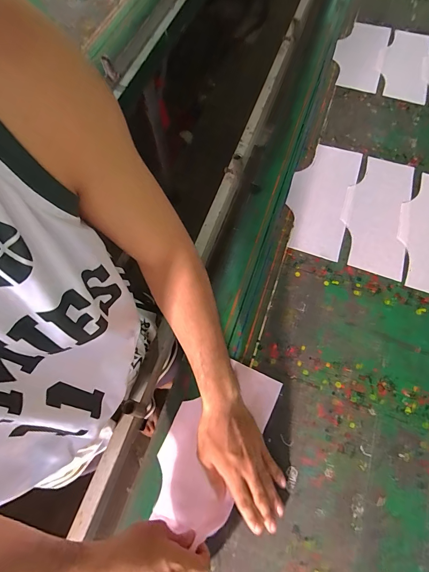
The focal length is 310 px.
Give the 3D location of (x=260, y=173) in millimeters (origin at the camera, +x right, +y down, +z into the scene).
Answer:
(107, -261, 692)

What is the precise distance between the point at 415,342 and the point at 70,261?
0.582 metres

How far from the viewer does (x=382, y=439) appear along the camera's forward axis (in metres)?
0.510

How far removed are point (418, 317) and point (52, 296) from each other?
606 mm

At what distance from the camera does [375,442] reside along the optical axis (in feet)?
1.669

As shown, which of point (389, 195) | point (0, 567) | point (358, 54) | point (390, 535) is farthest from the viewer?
point (358, 54)

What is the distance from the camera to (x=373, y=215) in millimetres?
658

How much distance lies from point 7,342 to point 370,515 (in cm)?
53.9

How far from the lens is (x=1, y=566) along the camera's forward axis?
35.1cm

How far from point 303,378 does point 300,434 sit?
0.087m

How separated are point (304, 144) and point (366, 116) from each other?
181 mm

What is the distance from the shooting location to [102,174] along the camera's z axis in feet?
0.826

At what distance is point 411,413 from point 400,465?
0.264ft

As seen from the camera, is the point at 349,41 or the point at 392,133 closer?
the point at 392,133

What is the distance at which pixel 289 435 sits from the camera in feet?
1.693

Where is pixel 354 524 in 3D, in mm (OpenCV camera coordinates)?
(204, 343, 474)

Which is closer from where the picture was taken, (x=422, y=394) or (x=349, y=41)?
(x=422, y=394)

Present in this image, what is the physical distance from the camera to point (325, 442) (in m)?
0.512

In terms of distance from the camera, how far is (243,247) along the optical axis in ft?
2.086

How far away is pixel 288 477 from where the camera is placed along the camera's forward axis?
49.5cm

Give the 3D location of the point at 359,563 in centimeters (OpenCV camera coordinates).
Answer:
(20.3, 38.5, 46.1)

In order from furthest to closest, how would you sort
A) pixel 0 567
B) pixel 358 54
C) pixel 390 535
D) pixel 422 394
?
pixel 358 54, pixel 422 394, pixel 390 535, pixel 0 567

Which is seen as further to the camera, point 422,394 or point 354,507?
point 422,394
